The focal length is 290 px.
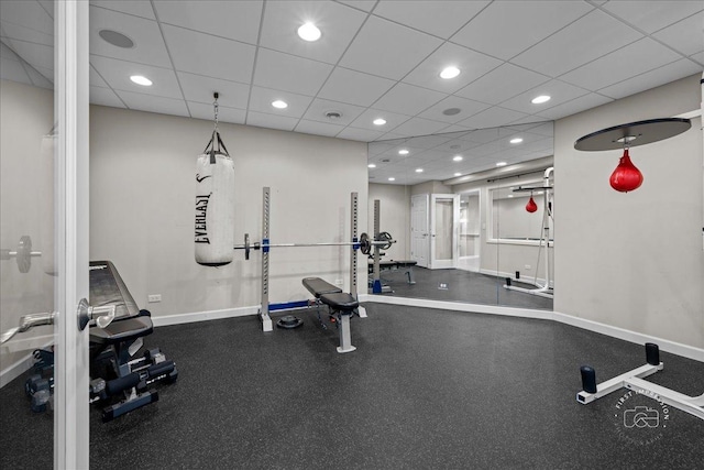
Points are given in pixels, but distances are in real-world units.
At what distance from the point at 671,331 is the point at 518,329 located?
1331 millimetres

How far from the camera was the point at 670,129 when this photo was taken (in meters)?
1.86

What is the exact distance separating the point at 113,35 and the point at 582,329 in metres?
5.46

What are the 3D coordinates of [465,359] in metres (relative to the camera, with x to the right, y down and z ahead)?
(1.07, 1.17, 2.74)

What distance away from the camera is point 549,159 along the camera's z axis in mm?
5145

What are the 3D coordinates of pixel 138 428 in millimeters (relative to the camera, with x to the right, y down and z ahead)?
(-1316, 1190, 1797)

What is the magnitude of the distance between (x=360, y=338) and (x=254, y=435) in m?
1.65

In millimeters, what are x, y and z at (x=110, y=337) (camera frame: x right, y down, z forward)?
(-1389, 589, 1682)

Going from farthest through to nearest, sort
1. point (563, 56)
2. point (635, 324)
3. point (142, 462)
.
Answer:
point (635, 324)
point (563, 56)
point (142, 462)

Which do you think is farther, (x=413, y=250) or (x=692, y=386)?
(x=413, y=250)

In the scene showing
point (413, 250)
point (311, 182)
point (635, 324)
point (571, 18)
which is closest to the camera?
point (571, 18)

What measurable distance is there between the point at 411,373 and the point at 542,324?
7.69 feet

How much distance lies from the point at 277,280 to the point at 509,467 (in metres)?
3.33

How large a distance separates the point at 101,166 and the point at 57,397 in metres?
3.67

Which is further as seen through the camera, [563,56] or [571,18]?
[563,56]

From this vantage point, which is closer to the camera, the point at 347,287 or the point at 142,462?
the point at 142,462

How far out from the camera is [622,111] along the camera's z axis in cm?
323

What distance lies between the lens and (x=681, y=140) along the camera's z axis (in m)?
2.82

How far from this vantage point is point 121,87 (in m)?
2.97

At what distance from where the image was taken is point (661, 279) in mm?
2963

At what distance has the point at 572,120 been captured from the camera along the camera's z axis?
370cm

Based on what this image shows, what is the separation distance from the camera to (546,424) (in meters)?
1.85

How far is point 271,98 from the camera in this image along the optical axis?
3.21 metres
